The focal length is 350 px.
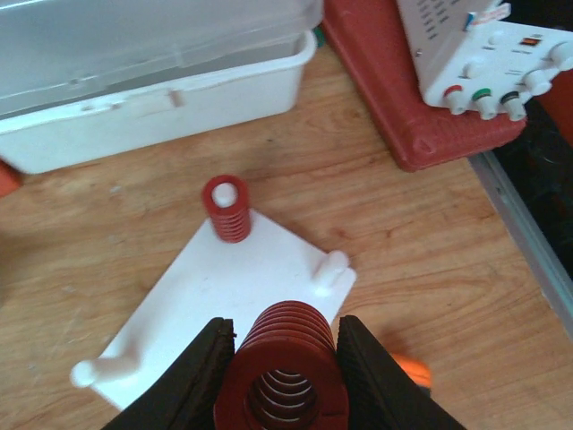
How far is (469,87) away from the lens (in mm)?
262

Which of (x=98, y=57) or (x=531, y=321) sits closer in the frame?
(x=98, y=57)

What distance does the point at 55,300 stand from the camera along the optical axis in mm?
254

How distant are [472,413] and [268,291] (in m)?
0.165

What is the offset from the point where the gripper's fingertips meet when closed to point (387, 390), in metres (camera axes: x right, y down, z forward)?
(0.016, -0.004, -0.038)

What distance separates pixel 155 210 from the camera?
0.286 metres

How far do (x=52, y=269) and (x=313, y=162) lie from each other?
0.227m

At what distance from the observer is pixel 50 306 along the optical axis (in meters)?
0.252

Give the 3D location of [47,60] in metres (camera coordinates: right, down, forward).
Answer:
(-0.142, -0.092, 0.206)

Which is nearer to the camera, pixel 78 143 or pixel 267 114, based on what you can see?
pixel 78 143

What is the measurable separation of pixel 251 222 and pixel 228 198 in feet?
0.194

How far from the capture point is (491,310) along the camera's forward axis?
0.268m

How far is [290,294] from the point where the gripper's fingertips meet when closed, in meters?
0.157

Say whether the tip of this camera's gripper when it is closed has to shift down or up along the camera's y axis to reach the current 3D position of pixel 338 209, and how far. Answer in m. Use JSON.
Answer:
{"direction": "up", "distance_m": 0.036}

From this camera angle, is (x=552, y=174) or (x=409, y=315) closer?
(x=409, y=315)

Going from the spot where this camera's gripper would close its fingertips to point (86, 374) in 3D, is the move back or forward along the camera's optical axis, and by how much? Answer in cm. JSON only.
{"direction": "forward", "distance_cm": 7.6}

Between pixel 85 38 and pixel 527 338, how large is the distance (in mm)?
368

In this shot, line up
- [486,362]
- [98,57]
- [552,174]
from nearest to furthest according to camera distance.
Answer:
[98,57], [486,362], [552,174]

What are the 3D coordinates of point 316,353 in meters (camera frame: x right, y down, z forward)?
(0.008, 0.033, 0.083)

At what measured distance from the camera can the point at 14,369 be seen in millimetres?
235

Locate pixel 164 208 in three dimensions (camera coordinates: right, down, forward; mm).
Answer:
(-98, -4, 287)

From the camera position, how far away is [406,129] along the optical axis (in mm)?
285

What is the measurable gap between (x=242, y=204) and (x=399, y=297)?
0.144m

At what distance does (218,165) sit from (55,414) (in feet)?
0.697

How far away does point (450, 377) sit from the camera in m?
0.248

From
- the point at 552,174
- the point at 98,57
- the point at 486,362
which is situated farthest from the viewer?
the point at 552,174

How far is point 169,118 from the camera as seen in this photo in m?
0.279
